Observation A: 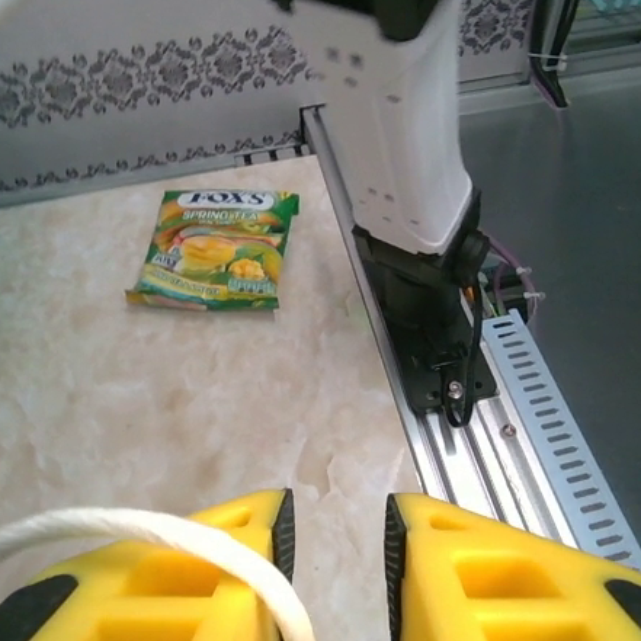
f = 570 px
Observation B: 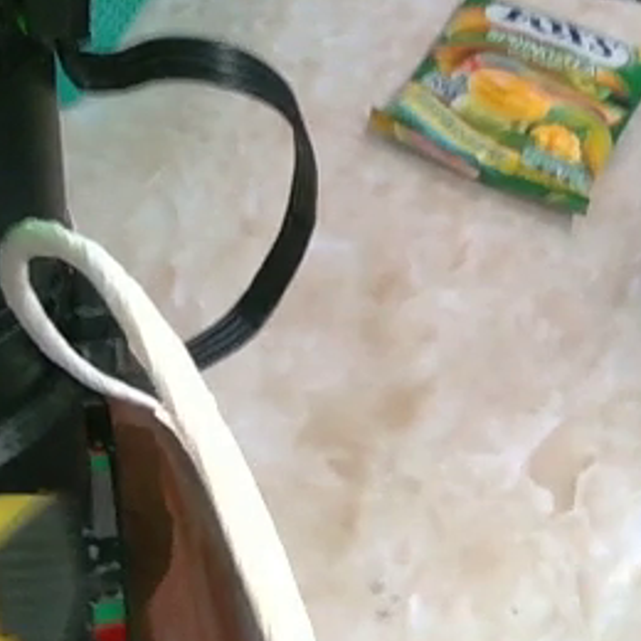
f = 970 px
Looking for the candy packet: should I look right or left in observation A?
left
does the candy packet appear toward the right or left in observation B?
right
